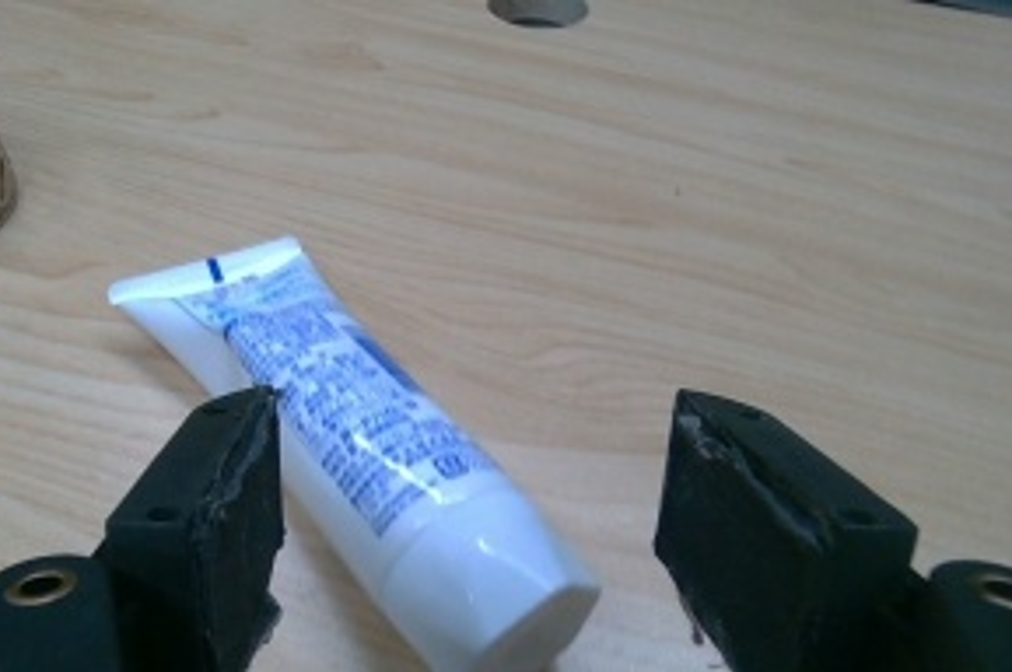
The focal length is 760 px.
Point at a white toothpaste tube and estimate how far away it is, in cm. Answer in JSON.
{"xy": [467, 568], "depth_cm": 14.3}
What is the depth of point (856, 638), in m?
0.072
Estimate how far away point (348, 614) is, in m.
0.179
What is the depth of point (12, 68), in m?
0.332
